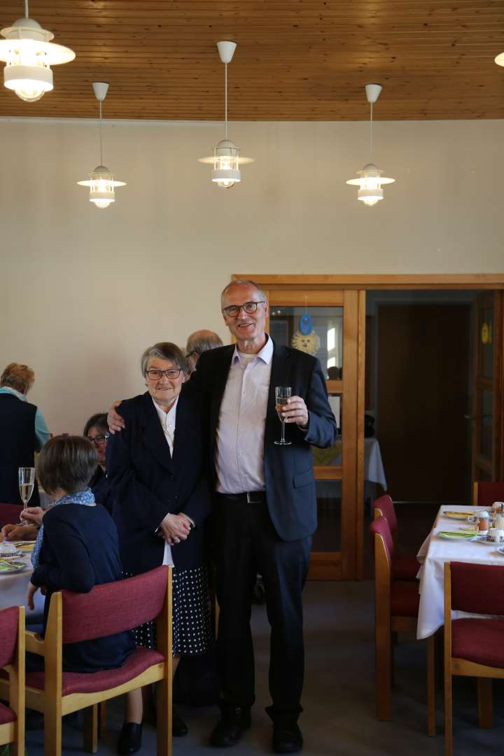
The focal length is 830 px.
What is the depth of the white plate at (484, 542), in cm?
399.0
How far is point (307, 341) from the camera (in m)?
6.49
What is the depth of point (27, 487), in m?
3.68
